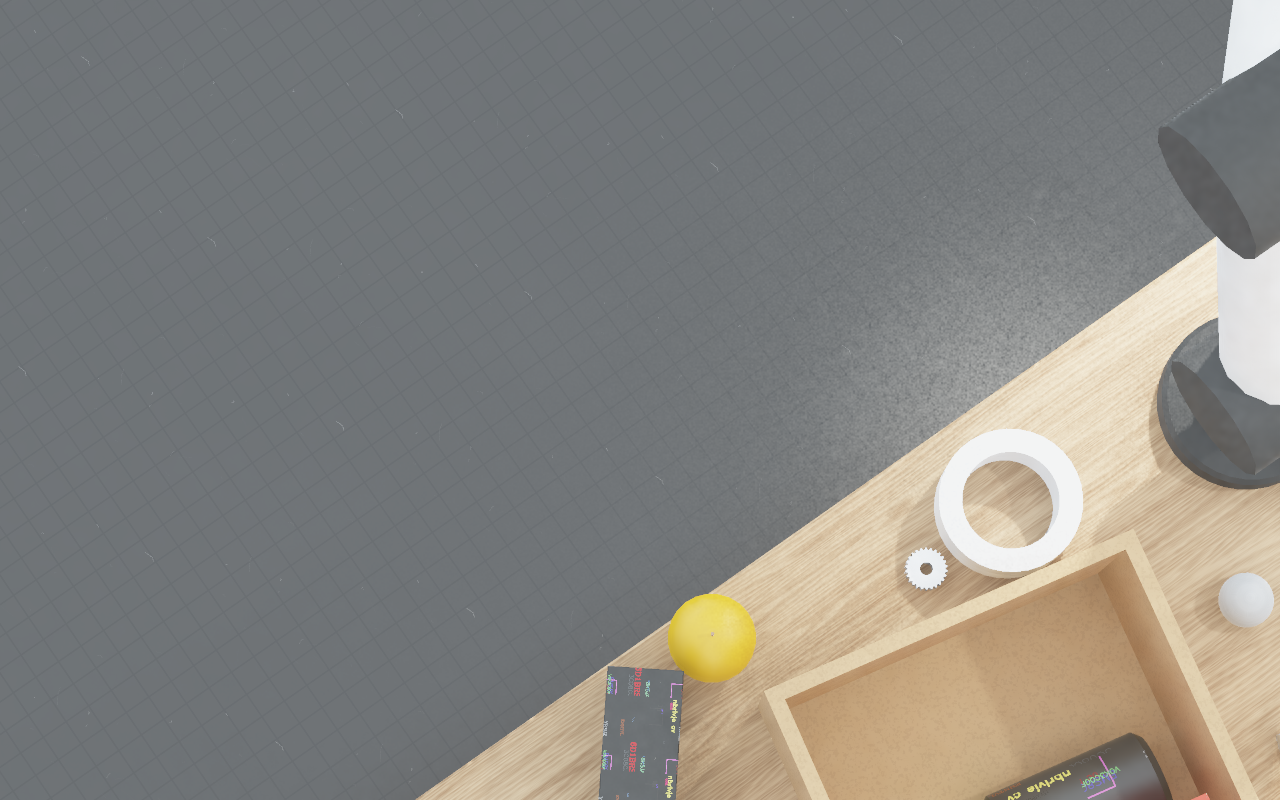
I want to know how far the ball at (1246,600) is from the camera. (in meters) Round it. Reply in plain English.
2.7 meters.

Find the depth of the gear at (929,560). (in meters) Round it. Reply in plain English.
The gear at (929,560) sits about 2.7 meters away.

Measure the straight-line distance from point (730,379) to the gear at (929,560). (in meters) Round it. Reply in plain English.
0.8 meters or so.

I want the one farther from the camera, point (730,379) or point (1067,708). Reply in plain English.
I'd go with point (730,379).

